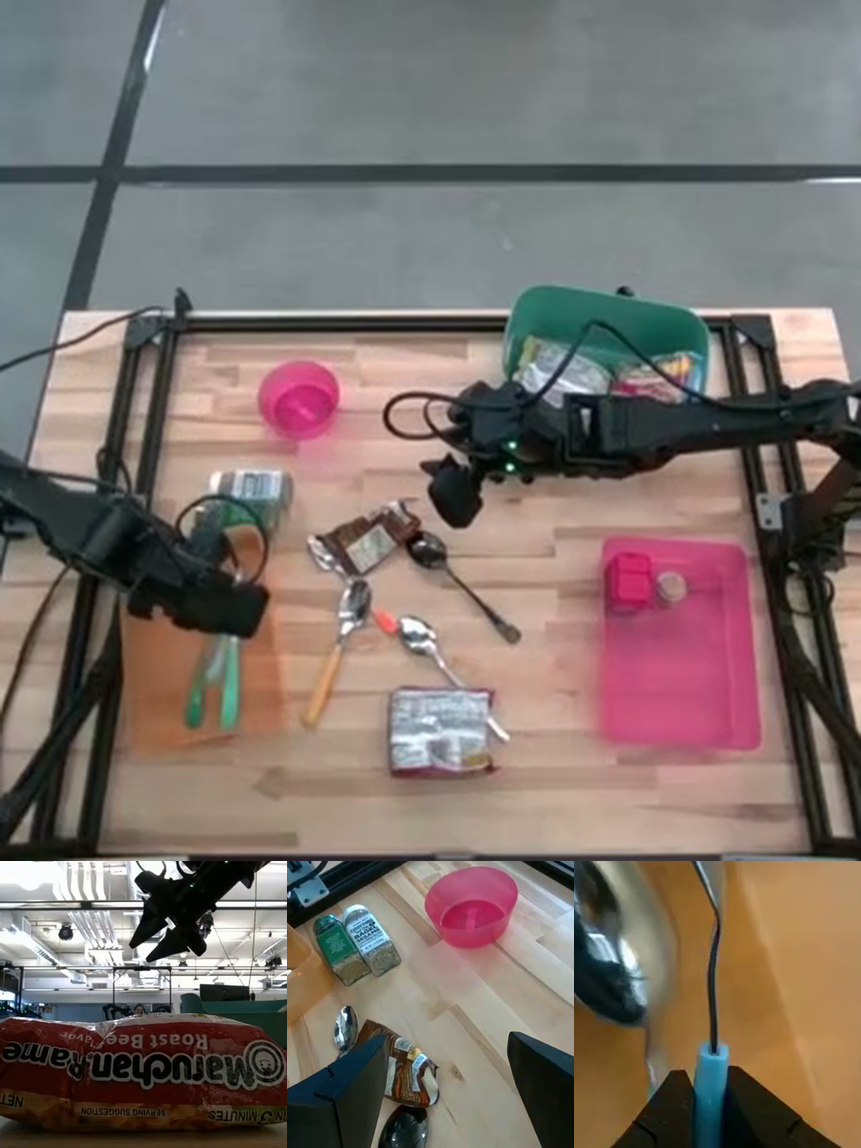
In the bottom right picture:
Input: Is the spot at (721, 1077) at a shallower depth than the spot at (847, 1047)? Format: JSON
Output: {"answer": true}
Input: Please compute the straight-line distance between the spot at (779, 874) and the spot at (847, 1047). [mm] Format: JSON
Output: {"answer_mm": 84}
Input: From this vantage point, how far off is the spot at (606, 1005), in mm? Format: JSON
Output: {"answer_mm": 98}
Input: Depth of the spot at (784, 993) from the viewer, in mm? Format: JSON
Output: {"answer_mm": 154}
Input: Which object has the greater depth, the spot at (765, 1045) or the spot at (654, 965)? Format: JSON
Output: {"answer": "spot at (765, 1045)"}
Input: distance from camera to the spot at (779, 874), in mm? Format: JSON
Output: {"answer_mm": 133}
Input: Please give distance of the spot at (654, 965) from the spot at (606, 1005). [mm] Format: JSON
Output: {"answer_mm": 15}
